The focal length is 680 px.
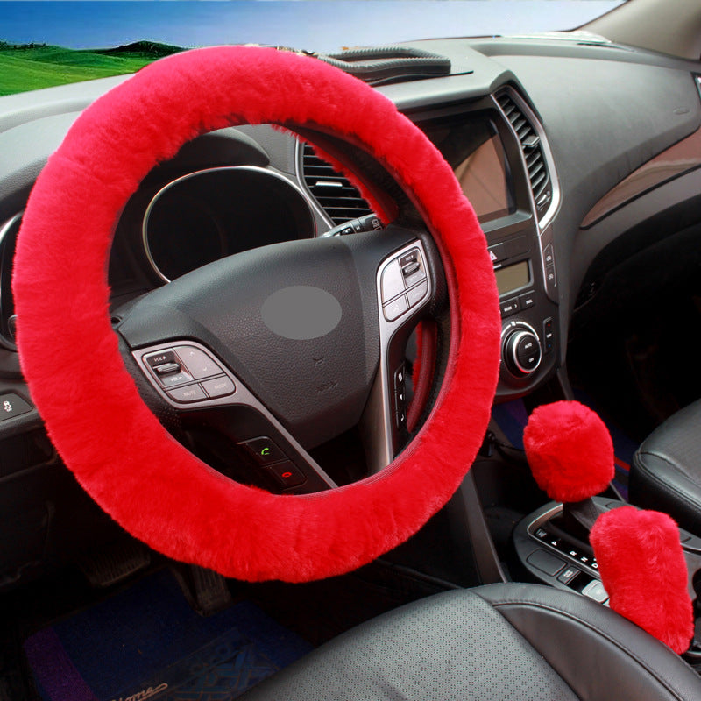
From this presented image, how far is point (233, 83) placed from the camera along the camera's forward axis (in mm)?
508

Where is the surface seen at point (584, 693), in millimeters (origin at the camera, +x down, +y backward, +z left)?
(360, -709, -245)

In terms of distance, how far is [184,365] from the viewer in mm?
549

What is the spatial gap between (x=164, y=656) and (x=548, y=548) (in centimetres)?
80

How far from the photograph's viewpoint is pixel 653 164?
1547mm

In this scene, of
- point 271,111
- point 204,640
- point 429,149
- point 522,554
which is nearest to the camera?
point 271,111

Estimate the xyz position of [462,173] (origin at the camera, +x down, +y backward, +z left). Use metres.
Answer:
(-0.32, -1.20, -0.20)

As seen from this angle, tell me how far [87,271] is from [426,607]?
564 millimetres

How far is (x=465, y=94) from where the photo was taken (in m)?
1.15

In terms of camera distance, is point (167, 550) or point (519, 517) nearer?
point (167, 550)

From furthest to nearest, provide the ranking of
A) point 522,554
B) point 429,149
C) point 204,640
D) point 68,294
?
point 204,640 → point 522,554 → point 429,149 → point 68,294

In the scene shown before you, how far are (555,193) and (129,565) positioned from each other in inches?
44.1

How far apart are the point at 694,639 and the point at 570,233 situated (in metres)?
0.75

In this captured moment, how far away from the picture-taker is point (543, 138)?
1302mm

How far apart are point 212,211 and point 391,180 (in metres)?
0.37

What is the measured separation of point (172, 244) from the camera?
3.01ft

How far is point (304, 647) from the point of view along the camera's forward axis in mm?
1363

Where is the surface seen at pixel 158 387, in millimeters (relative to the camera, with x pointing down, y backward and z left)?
(29, -533, 152)

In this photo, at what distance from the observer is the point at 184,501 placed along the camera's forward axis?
500 mm

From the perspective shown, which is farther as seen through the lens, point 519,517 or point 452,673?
point 519,517

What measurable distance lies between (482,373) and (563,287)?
0.73 meters

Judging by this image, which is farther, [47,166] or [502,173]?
[502,173]

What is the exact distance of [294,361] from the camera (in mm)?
605
